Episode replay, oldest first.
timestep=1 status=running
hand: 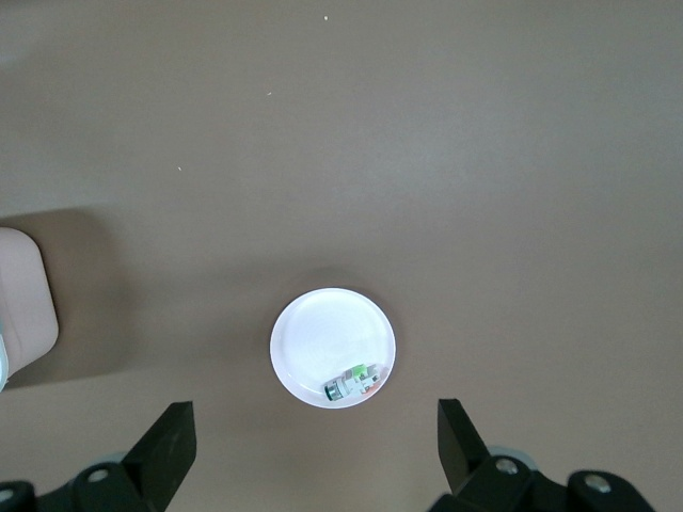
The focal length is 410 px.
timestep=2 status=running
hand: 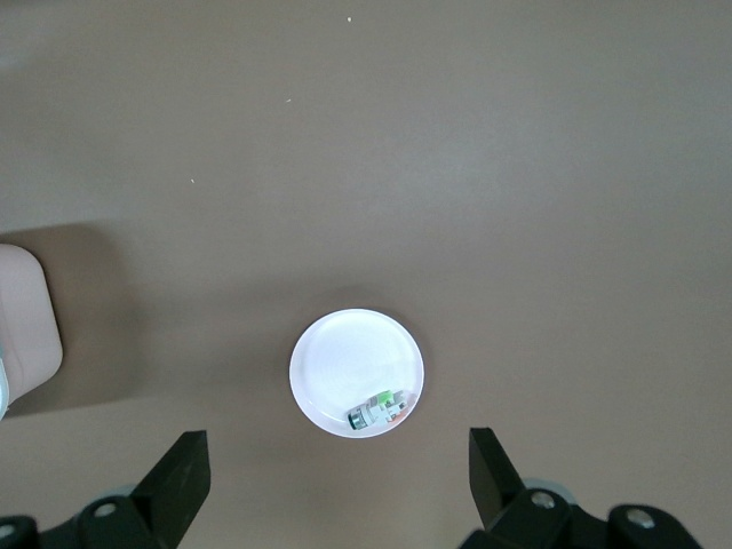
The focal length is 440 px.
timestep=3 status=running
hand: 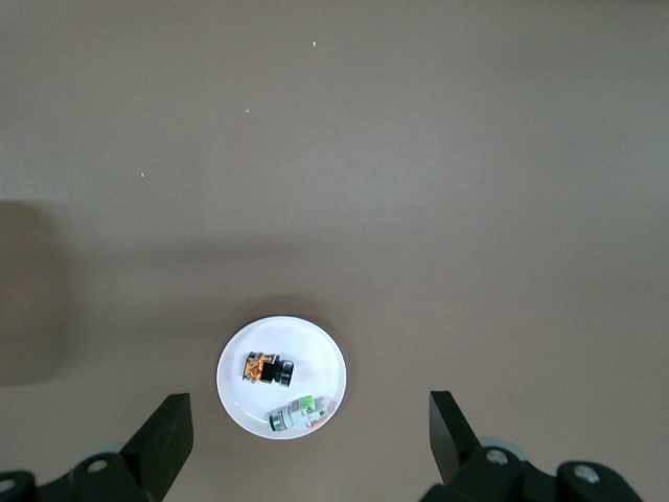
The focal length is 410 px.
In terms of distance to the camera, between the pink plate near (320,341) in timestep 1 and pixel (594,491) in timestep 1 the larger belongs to the pink plate near (320,341) in timestep 1.
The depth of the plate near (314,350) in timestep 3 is 58.7 cm.
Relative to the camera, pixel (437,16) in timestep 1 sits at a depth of 56.1 cm.
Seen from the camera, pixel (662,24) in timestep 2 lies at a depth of 55.9 cm.
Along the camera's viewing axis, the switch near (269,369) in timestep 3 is 55.9 cm out.
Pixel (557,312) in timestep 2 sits 60.8 cm from the camera.
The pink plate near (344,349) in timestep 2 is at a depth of 61.4 cm.
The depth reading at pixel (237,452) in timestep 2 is 64.0 cm.
